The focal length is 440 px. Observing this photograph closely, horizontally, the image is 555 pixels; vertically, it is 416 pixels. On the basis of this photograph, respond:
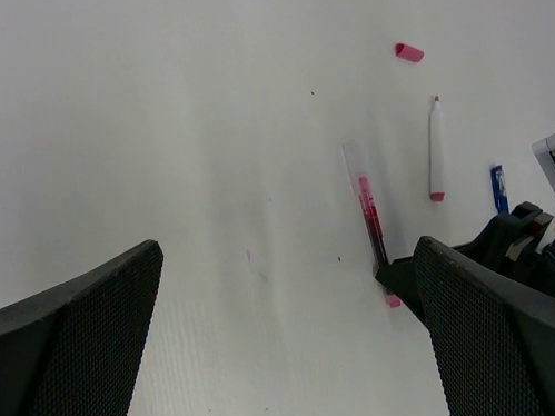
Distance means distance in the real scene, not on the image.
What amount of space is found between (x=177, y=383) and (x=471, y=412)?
202 mm

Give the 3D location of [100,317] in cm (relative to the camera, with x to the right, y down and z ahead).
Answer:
(-4.2, 2.6, 10.5)

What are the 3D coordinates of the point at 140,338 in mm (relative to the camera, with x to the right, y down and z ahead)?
(-41, 39, 132)

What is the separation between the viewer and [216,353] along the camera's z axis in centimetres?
28.2

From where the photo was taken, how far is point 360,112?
38.5 cm

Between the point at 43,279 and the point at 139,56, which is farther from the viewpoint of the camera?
the point at 139,56

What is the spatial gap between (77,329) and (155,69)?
23.0 cm

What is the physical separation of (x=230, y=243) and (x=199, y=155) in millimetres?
63

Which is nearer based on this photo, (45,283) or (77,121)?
(45,283)

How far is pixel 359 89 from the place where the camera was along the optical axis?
15.32 inches

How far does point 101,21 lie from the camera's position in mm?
274

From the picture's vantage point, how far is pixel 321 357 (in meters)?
0.324

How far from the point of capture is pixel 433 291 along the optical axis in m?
0.131

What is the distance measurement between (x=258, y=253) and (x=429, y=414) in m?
0.215

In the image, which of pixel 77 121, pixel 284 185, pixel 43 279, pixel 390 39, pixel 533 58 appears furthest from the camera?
pixel 533 58

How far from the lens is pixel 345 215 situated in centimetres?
35.7

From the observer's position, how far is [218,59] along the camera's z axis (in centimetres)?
31.5

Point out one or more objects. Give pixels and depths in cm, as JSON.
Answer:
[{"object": "loose red pen cap", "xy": [408, 52], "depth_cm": 42.6}, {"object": "whitish pen", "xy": [436, 147], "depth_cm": 43.0}]
